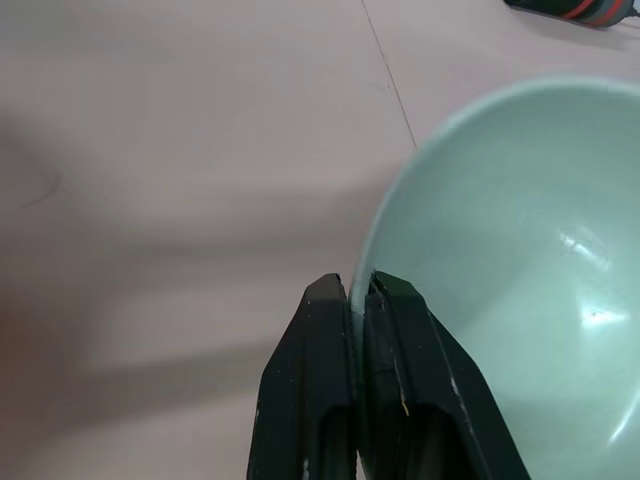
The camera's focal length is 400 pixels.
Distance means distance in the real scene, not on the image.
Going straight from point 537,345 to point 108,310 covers 136 mm.
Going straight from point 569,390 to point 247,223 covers 124 mm.
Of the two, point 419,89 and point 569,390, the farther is point 419,89.
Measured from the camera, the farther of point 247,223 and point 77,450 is point 247,223.
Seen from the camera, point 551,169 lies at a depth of 114 mm.
